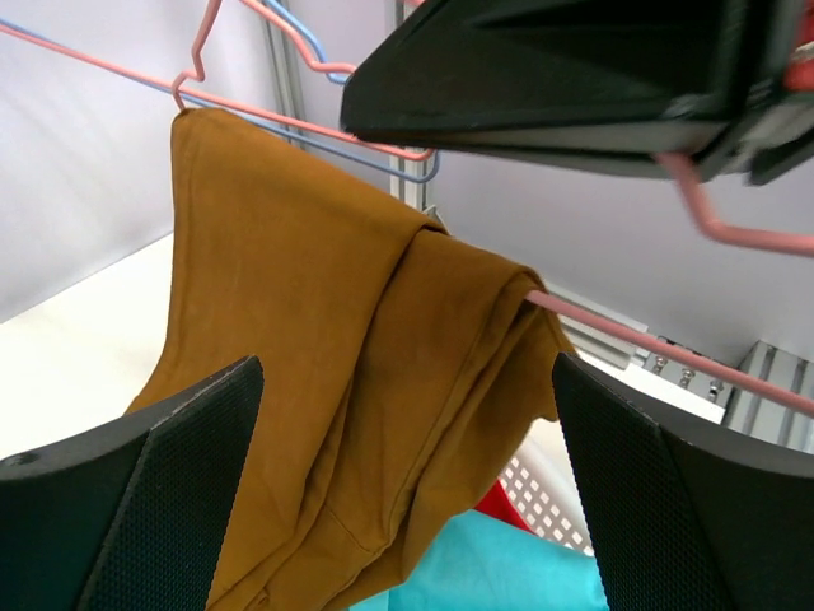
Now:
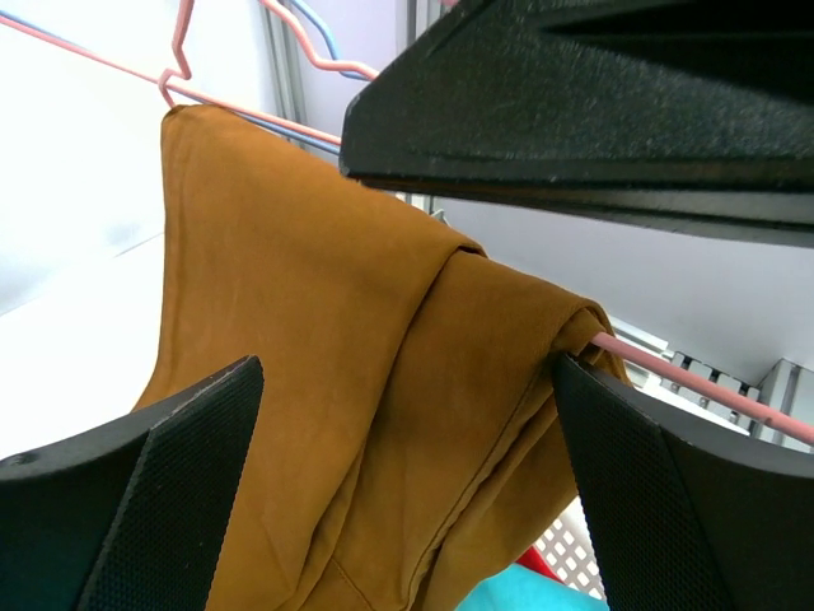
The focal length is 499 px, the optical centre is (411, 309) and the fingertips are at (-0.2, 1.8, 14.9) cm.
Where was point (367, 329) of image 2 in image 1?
[350, 300]
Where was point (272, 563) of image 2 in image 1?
[273, 511]
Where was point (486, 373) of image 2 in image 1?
[444, 331]
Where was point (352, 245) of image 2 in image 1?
[336, 226]
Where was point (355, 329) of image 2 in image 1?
[341, 300]
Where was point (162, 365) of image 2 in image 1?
[170, 345]
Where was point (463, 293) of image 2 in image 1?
[425, 264]
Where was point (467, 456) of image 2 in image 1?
[431, 406]
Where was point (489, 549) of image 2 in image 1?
[456, 488]
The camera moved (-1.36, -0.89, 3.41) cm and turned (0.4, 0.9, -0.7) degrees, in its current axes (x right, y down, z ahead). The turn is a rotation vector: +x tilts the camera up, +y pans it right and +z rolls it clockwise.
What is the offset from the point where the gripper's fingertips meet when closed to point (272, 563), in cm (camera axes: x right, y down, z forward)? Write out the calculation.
Match in image 1: (273, 511)
Lens distortion: small
With the camera's turn undone = (273, 511) rotated by (-0.4, -0.9, 0.7) degrees = (262, 514)
Shift in y = 514 - 563 = -49 px
Pixels from centre = 514 - 309 = 205 px
Depth = (focal length * move down - pixels from centre * move ahead) / shift = (499 * (-0.89) - 205 * 3.41) / (-49) = (-444.11 - 699.05) / (-49) = -1143.16 / (-49) = 23.3 cm
Right of the camera = (x - centre x) * depth / focal length = (272 - 411) * 23.3 / 499 = -6.5 cm
Down from the camera = (y - centre y) * depth / focal length = (563 - 309) * 23.3 / 499 = 11.9 cm
From the fingertips = (right, down, depth) - fingertips = (-6.5, 11.9, 23.3) - (-0.2, 1.8, 14.9) = (-6.3, 10.1, 8.4) cm
Would closing now pinch that exact spot? no
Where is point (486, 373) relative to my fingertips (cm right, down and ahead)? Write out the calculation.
Match in image 1: (444, 331)
Lens distortion: small
With the camera's turn undone = (444, 331) rotated by (-0.4, -0.9, 0.7) degrees = (436, 335)
Shift in x = 436 - 486 = -50 px
Pixels from centre = 436 - 411 = 25 px
Depth = (focal length * move right - pixels from centre * move ahead) / shift = (499 * (-1.36) - 25 * 3.41) / (-50) = (-678.64 - 85.25) / (-50) = -763.89 / (-50) = 15.3 cm
Right of the camera = (x - centre x) * depth / focal length = (486 - 411) * 15.3 / 499 = 2.3 cm
Down from the camera = (y - centre y) * depth / focal length = (373 - 309) * 15.3 / 499 = 2.0 cm
From the fingertips = (right, down, depth) - fingertips = (2.3, 2.0, 15.3) - (-0.2, 1.8, 14.9) = (2.5, 0.2, 0.4) cm
Would closing now pinch that exact spot? maybe
